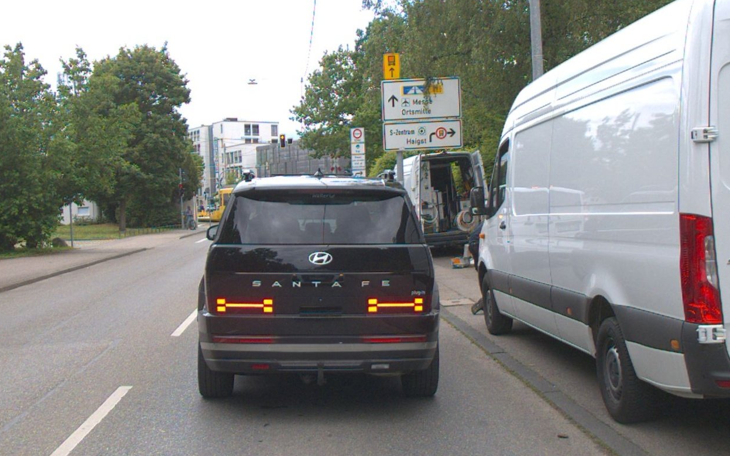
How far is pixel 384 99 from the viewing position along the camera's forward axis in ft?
79.3

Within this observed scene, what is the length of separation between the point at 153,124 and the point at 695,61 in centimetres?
5558

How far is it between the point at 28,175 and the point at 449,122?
701 inches

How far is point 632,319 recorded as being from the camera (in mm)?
6304

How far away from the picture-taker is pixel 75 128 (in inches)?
1340

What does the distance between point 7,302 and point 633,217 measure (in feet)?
45.9

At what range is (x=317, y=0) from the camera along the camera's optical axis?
76.0 ft

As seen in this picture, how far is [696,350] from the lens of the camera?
534 centimetres

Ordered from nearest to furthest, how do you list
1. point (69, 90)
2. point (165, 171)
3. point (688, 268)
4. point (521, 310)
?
point (688, 268) < point (521, 310) < point (69, 90) < point (165, 171)

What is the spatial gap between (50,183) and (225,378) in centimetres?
2791

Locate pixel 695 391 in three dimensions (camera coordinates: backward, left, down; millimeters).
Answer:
(-5668, -1935, 917)

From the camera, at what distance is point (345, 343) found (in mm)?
6732

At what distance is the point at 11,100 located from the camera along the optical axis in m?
32.5

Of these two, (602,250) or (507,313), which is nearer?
(602,250)

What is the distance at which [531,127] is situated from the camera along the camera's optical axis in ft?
29.4

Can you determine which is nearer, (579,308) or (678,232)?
(678,232)

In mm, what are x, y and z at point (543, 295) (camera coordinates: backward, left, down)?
(-8398, -1565, 563)

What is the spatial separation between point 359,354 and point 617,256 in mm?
1924

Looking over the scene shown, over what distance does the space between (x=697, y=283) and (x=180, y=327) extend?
7.56 m

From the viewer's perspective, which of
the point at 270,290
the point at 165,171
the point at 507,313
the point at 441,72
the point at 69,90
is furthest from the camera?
the point at 165,171

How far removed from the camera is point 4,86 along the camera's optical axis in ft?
101

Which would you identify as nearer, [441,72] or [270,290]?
[270,290]

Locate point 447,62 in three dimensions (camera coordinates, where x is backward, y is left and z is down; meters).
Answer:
(-26.38, -2.30, -4.39)
